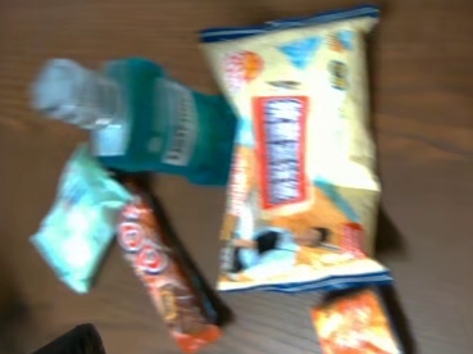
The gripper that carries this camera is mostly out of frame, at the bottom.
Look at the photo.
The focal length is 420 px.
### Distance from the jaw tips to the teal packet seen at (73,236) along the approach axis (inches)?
10.3 in forward.

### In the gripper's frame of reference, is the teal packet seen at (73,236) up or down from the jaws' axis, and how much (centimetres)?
The up/down move of the end effector in its own frame that lines it up with the teal packet seen at (73,236) is 12.3 cm down.

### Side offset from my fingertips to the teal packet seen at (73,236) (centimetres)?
20.9 cm left to line up with the teal packet seen at (73,236).

